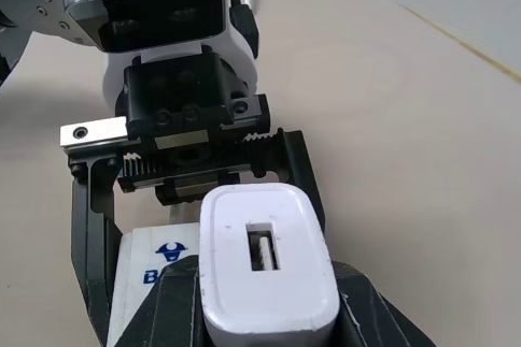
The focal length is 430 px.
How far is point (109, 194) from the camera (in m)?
0.16
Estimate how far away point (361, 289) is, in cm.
7.8
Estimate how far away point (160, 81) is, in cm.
14.4
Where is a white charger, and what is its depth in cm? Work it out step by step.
Position in the image: (267, 284)
Endpoints: (205, 321), (338, 310)
Size in pixels = sqrt((338 - 205)^2 + (321 - 310)^2) = 133 px
True size: about 2.1 cm
Distance from the camera = focal length * true size / size in pixels = 430 * 2.1 / 133 = 6.8 cm
